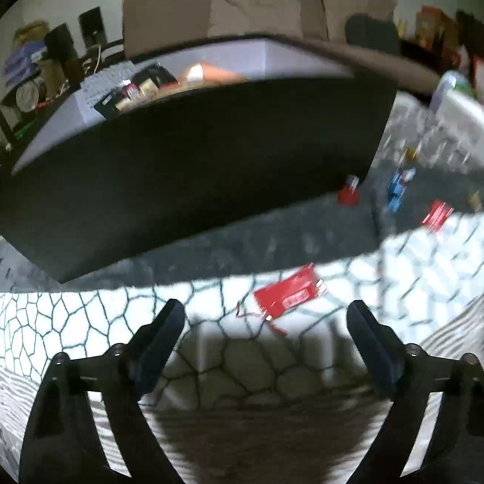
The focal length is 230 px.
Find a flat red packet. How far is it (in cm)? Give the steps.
Pixel: (288, 293)
Opposite edges: (283, 279), (296, 305)
Apparent span = √((296 − 283)² + (305 − 279)²) = 29 px
Physical span ≈ 2.1 cm
Distance = focal length × physical span / apparent span = 230 × 2.1 / 29 = 16.7 cm
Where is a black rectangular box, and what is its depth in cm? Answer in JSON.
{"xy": [191, 156], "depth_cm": 12.5}
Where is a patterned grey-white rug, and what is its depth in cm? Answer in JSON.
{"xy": [80, 319], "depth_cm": 13.8}
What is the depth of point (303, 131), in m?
0.139
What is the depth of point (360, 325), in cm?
9.8
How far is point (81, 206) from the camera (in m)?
0.112
